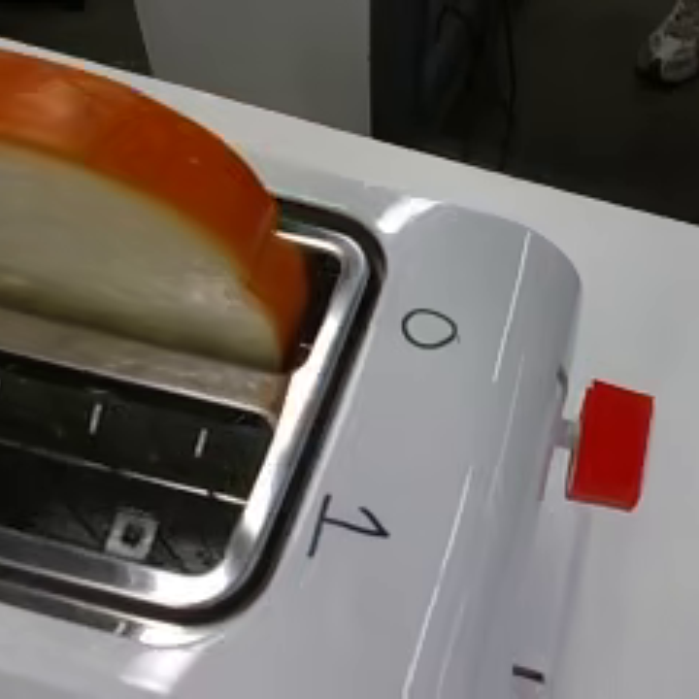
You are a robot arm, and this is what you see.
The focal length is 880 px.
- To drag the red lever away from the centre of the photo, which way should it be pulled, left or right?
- right
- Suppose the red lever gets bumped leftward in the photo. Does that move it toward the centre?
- yes
